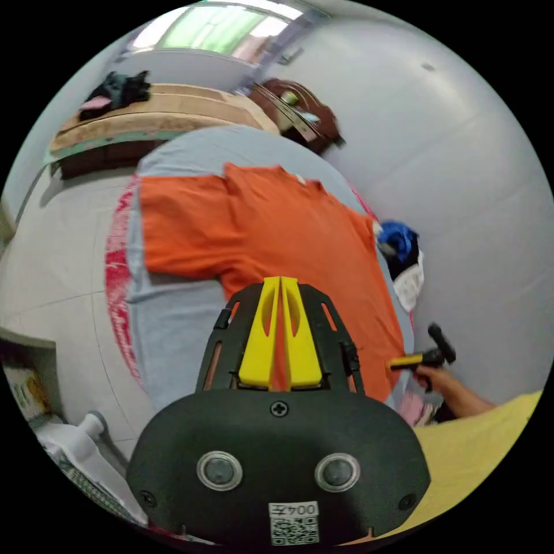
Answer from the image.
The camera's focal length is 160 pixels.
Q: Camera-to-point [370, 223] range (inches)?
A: 30.0
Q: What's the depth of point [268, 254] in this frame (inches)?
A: 15.7
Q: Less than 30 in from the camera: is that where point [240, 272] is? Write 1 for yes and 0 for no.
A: 1
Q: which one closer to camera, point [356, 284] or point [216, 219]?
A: point [216, 219]
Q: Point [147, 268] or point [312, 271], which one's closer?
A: point [147, 268]
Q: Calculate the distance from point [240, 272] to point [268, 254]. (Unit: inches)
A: 3.8
